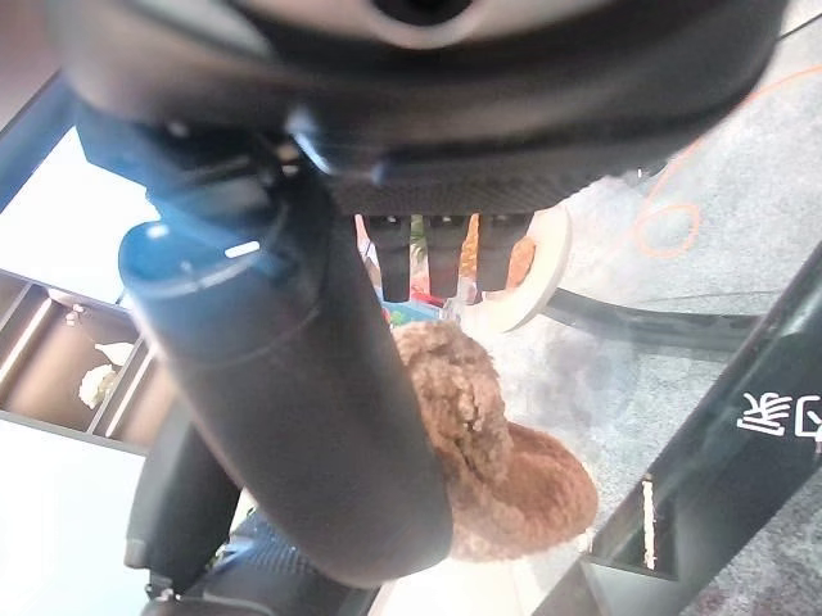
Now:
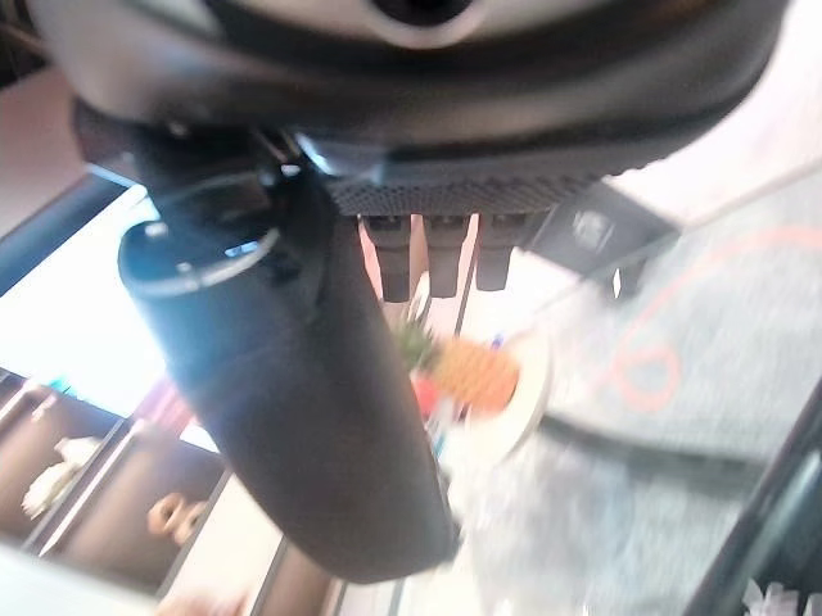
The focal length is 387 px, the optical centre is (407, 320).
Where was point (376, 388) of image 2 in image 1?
on the gripper
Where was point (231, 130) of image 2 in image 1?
on the gripper
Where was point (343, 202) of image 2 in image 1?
on the gripper
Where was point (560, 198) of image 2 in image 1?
on the gripper
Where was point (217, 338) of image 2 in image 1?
on the gripper
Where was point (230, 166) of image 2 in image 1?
on the gripper
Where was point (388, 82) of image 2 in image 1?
on the gripper
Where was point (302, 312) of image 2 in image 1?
on the gripper
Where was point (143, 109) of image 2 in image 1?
on the gripper
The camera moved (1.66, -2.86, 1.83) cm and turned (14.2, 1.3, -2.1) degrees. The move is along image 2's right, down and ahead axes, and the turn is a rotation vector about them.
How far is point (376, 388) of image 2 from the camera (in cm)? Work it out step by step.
Match in image 1: it moves with the camera, so can't triangulate
Depth ≈ 6.4 cm
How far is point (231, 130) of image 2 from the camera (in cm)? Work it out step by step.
Match in image 1: it moves with the camera, so can't triangulate
Depth ≈ 4.8 cm
